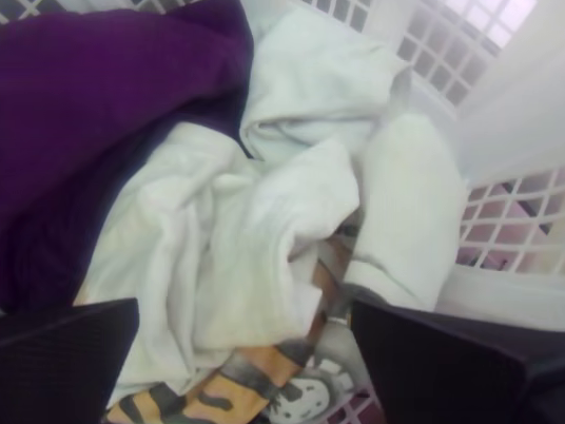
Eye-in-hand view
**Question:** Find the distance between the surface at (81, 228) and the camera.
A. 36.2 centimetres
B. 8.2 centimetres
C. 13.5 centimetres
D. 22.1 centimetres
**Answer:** D

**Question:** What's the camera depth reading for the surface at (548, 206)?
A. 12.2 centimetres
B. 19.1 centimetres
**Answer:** B

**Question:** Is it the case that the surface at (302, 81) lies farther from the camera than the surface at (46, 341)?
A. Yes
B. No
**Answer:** A

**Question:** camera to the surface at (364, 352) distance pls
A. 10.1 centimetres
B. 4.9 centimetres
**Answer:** A

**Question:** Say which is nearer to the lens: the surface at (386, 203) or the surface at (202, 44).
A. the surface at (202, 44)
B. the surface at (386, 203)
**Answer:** B

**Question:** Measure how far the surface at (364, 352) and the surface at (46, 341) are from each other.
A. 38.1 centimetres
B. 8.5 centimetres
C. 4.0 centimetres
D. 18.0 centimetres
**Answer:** B

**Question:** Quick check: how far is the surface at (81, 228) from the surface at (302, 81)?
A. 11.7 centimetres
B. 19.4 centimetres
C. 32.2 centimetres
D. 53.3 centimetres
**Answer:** B

